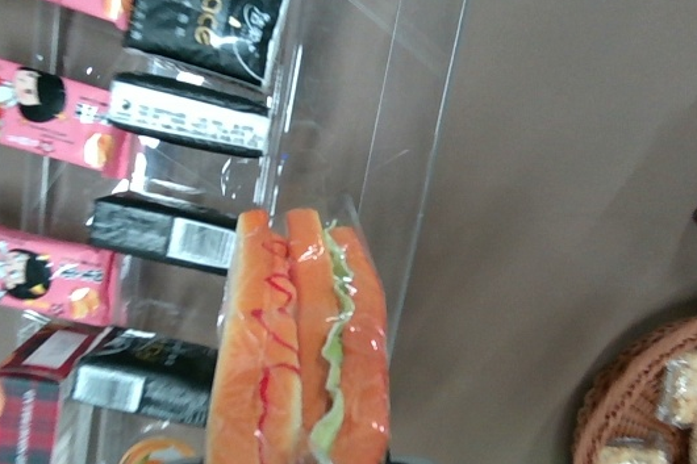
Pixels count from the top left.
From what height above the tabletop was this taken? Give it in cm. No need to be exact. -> The camera is at 39 cm.
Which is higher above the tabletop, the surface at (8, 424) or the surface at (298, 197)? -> It's the surface at (8, 424).
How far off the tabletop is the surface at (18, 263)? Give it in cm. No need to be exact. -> It's 7 cm up.
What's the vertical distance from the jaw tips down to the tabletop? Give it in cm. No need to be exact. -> I'd estimate 25 cm.
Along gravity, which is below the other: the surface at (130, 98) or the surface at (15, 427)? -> The surface at (15, 427) is lower.
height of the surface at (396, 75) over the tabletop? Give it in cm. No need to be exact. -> Its height is 0 cm.
